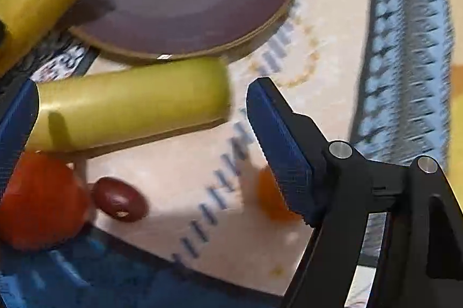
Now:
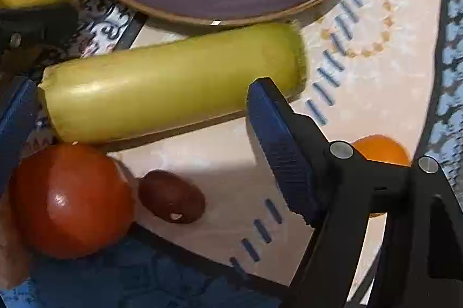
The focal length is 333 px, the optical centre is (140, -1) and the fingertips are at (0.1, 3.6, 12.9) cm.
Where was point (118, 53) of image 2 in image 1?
[74, 79]
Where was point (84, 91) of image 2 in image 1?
[47, 108]
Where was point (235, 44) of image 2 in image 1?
[172, 74]
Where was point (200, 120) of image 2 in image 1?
[142, 136]
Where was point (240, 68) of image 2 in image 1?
[176, 95]
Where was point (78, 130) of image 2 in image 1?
[41, 140]
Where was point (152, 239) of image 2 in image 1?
[104, 236]
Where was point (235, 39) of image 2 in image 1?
[172, 71]
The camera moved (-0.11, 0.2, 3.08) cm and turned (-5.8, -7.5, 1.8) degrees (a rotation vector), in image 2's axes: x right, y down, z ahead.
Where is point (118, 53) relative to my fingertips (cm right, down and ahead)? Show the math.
Match in image 1: (74, 79)
Lens distortion: small
Corrected for the turn = (74, 79) rotated by (5.8, 7.5, -1.8) degrees = (121, 44)
Shift in y = 44 − 53 = -9 px, too small to triangulate
Estimated depth ≈ 12.9 cm
Right of the camera = (x − centre x) × depth ÷ focal length = (118 − 140) × 12.9 ÷ 333 = -0.9 cm
Down from the camera = (y − centre y) × depth ÷ focal length = (53 − (-1)) × 12.9 ÷ 333 = 2.1 cm
Offset = (right, down, depth) − fingertips = (-0.9, 2.1, 12.9) − (0.1, 3.6, 12.9) = (-1.0, -1.5, 0.0) cm
Between the fingers? maybe
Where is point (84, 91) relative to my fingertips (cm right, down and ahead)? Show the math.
Match in image 1: (47, 108)
Lens distortion: too large to triangulate
Estimated depth ≈ 11.7 cm
Right of the camera = (x − centre x) × depth ÷ focal length = (84 − 140) × 11.7 ÷ 333 = -2.0 cm
Down from the camera = (y − centre y) × depth ÷ focal length = (91 − (-1)) × 11.7 ÷ 333 = 3.2 cm
Offset = (right, down, depth) − fingertips = (-2.0, 3.2, 11.7) − (0.1, 3.6, 12.9) = (-2.1, -0.4, -1.2) cm
Between the fingers? maybe
